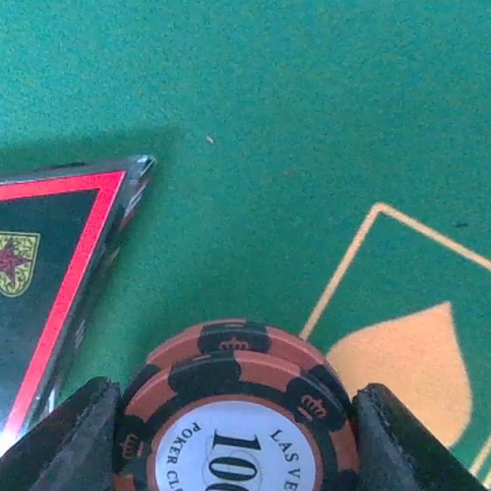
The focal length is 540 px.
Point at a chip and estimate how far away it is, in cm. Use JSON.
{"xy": [237, 448], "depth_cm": 8.0}
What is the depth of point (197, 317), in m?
0.10
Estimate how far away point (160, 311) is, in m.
0.10
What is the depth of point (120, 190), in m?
0.09
